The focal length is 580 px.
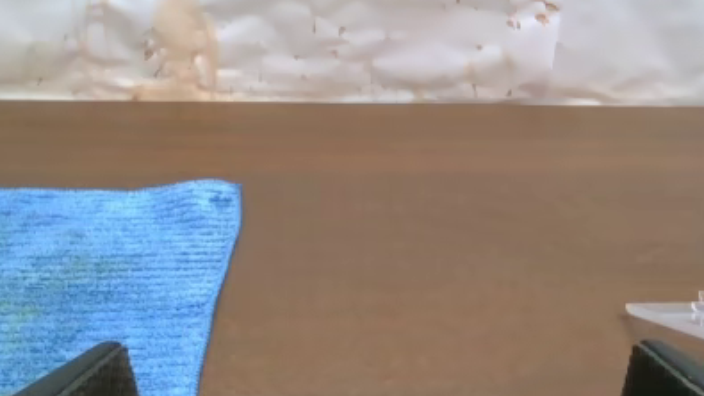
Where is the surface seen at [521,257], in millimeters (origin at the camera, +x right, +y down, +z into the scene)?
(119, 41, 406)

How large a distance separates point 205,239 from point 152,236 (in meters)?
0.04

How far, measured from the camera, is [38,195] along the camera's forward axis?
1.457ft

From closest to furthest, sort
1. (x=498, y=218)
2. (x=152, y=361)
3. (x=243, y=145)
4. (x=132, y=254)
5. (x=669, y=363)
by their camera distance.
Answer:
(x=669, y=363) → (x=152, y=361) → (x=132, y=254) → (x=498, y=218) → (x=243, y=145)

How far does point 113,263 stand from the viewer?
1.248 ft

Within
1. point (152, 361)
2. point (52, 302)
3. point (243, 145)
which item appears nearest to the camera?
point (152, 361)

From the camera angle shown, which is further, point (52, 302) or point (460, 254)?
point (460, 254)

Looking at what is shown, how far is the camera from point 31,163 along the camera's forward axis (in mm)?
487

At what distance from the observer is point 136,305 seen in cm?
34.9

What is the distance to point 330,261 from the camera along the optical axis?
39.4cm

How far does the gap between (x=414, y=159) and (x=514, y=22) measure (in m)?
0.20

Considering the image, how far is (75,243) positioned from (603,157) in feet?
1.47

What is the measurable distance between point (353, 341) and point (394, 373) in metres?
0.03

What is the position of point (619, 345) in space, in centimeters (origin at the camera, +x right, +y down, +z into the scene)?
(15.7, 8.6, 34.0)

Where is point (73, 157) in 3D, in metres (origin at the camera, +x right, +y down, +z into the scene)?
(-0.237, -0.035, 0.496)

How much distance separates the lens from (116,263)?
1.248 feet

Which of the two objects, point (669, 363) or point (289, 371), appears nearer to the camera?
point (669, 363)

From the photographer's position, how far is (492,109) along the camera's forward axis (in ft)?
2.02

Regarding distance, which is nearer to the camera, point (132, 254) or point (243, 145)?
point (132, 254)

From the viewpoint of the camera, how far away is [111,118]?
1.848 feet

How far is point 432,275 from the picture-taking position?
0.39 m

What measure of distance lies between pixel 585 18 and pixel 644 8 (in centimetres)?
6.5

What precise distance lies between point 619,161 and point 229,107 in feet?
1.26
